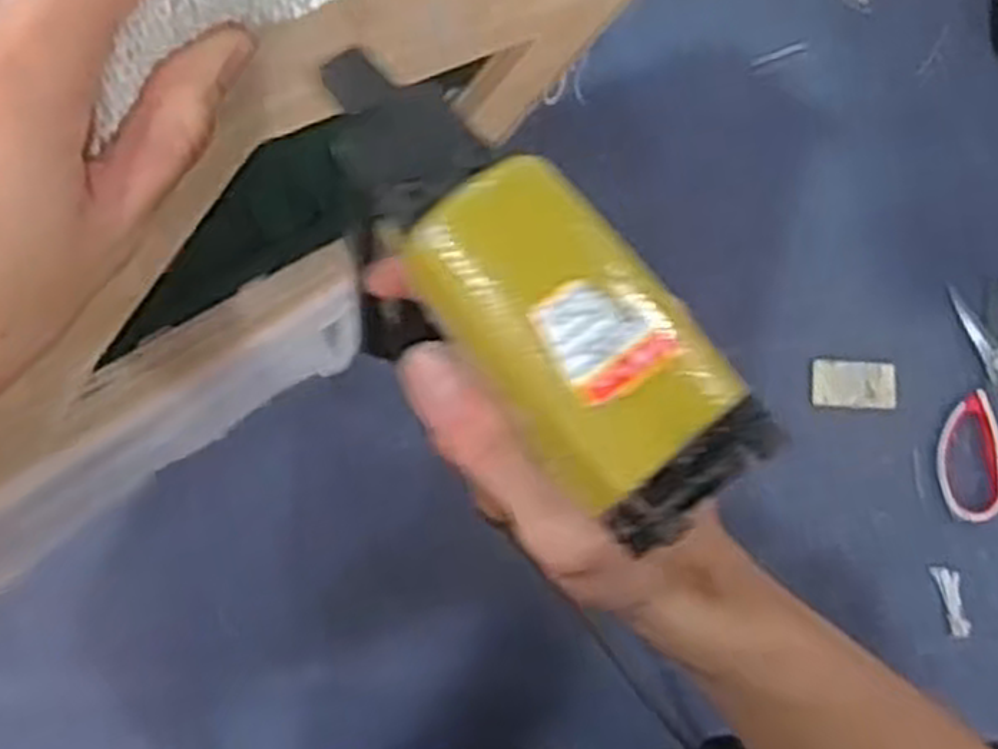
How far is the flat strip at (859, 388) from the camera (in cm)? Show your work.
Endpoints: (810, 383), (897, 387)
Real size ≈ 6.6 cm
Size in pixels = √((897 − 810)² + (387 − 383)²) = 87 px
Focal length ≈ 1100 px
Depth = focal length × real size / size in pixels = 1100 × 6.6 / 87 = 83.4 cm
